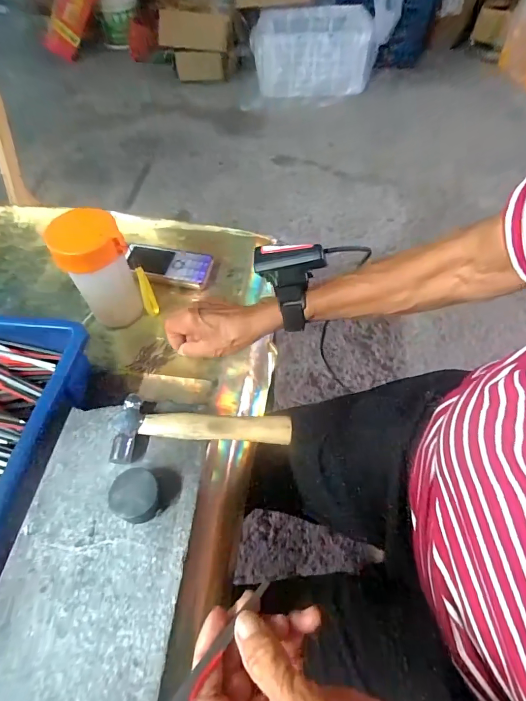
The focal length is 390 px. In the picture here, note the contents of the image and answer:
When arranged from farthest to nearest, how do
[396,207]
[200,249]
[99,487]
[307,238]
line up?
[396,207] → [307,238] → [200,249] → [99,487]

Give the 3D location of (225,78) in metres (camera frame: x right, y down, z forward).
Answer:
(-0.196, -1.426, 2.015)

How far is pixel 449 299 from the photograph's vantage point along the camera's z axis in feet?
1.167

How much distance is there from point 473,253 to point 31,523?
0.411 m

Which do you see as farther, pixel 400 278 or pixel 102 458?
pixel 400 278

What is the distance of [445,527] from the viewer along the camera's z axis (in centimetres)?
29.3

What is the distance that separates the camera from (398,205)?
178.1cm

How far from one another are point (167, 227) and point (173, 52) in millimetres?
1845

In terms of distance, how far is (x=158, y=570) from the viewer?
11.08 inches

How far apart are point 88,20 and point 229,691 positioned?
2.882m

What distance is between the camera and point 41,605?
0.878 ft

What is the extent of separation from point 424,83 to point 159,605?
2.555 metres

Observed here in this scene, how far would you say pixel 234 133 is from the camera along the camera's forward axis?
1.689 meters

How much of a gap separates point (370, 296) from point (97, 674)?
36.0 centimetres

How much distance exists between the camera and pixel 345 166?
1731 millimetres

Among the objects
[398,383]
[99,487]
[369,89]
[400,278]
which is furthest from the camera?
[369,89]

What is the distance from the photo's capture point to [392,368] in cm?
107.3

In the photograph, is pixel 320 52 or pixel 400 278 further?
pixel 320 52

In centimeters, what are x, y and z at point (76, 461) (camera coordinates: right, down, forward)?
(-15.9, 9.4, 32.3)

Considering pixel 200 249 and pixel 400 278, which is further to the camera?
pixel 200 249

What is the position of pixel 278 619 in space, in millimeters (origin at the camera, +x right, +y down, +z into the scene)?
(9, 158, 228)

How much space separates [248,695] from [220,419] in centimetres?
17.9

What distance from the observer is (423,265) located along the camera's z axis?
1.151 feet
